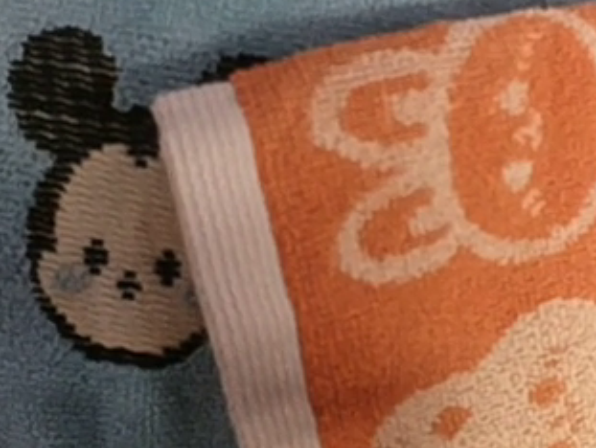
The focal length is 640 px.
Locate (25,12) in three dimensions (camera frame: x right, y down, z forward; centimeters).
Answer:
(-5.0, -3.7, 10.6)

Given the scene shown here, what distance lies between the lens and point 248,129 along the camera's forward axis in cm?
9.7

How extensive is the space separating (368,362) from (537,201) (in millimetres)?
42

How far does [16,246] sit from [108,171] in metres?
0.021

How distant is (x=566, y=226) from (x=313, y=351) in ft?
0.175

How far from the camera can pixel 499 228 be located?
0.109m

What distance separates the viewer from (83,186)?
0.109 meters

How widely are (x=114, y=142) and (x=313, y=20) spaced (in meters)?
0.043

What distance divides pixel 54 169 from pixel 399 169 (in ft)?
0.195

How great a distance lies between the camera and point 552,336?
11.5 cm

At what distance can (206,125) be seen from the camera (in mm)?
96

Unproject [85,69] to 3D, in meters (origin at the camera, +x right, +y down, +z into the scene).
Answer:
(-0.038, -0.027, 0.108)

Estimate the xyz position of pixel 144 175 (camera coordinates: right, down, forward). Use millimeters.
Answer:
(-27, -8, 111)

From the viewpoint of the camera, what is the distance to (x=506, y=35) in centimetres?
10.6

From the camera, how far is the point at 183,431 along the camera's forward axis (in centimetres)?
11.4

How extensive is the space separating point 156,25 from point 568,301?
9.3 cm

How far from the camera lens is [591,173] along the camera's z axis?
11.4cm

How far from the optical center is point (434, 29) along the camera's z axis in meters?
0.105
